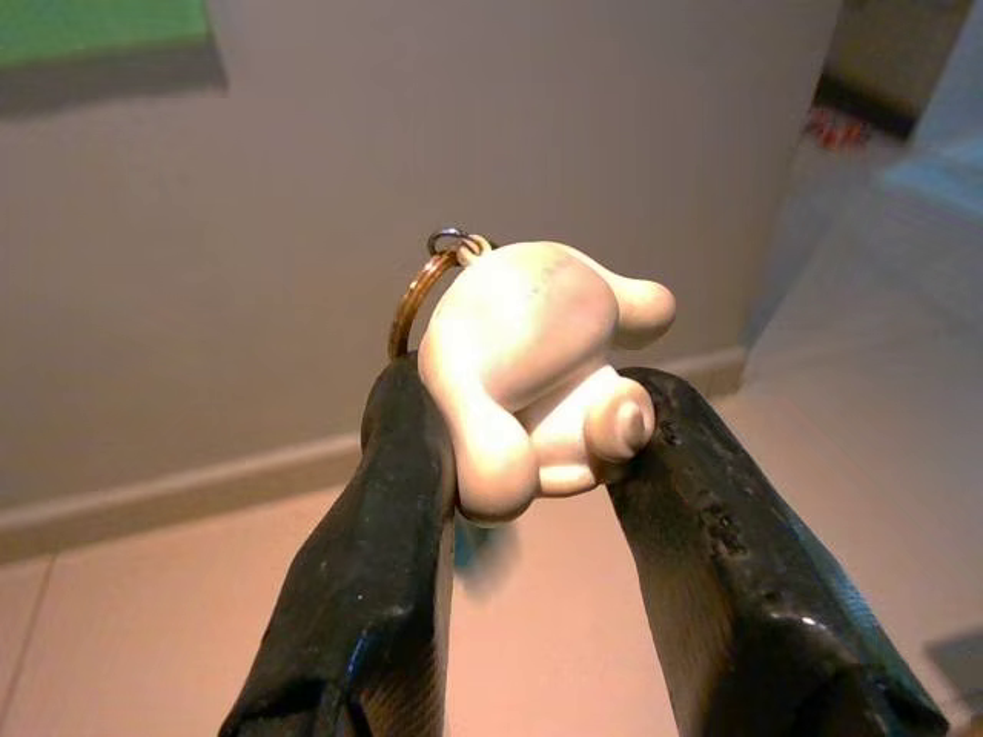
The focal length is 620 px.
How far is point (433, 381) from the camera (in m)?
0.084
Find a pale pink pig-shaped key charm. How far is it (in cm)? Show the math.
Position in the image: (544, 421)
Edge pixels: (518, 243), (592, 485)
Size in the image = √((592 - 518)² + (485 - 243)²) = 253 px
Real size ≈ 3.5 cm
Distance from the camera = focal length × real size / size in the image = 620 × 3.5 / 253 = 8.6 cm
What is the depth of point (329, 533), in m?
0.064
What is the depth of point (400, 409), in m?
0.082
